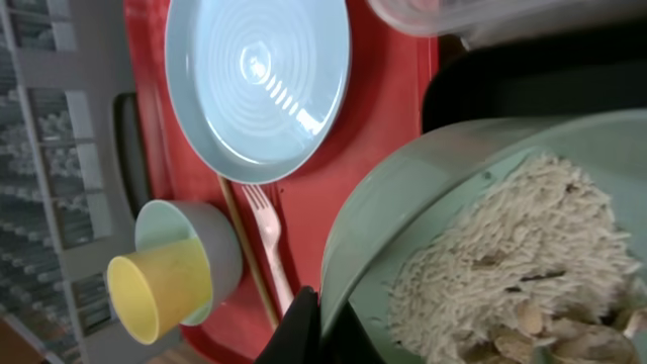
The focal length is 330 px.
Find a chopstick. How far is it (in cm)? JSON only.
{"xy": [239, 226], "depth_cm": 29.6}
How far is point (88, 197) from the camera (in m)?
0.334
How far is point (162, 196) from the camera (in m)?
0.356
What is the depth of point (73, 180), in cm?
32.3
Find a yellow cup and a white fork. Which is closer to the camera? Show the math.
Yellow cup: pixel (158, 277), depth: about 24.6 cm
White fork: pixel (268, 222), depth: about 27.3 cm
Comparison: 24.6 < 27.3
Closer to the camera: yellow cup
